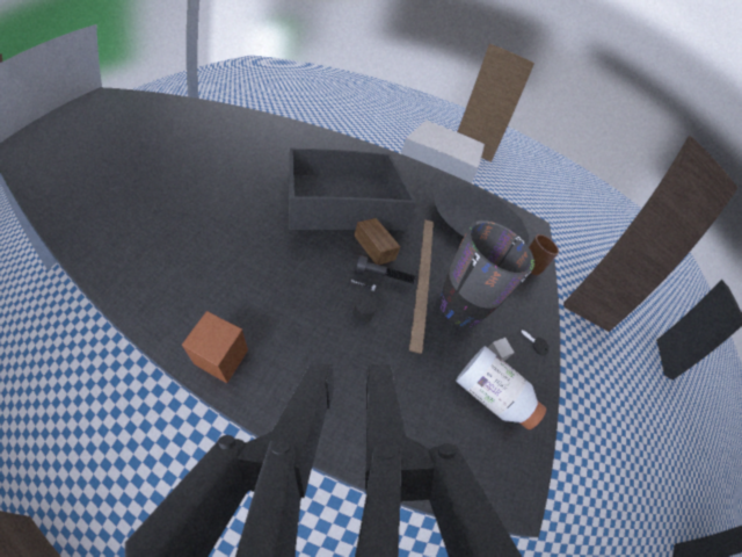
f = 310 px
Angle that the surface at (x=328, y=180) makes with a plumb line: 87 deg
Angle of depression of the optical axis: 47 deg
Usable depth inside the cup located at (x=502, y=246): 104mm
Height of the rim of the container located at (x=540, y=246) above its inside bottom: 51mm
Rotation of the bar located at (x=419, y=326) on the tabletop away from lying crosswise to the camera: 79 deg
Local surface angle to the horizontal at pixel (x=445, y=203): 17 deg
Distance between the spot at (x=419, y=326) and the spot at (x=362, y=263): 101mm
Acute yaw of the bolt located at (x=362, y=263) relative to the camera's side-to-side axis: 10 deg
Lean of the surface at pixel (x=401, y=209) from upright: 0 deg
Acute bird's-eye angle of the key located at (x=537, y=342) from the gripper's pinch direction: 19 deg
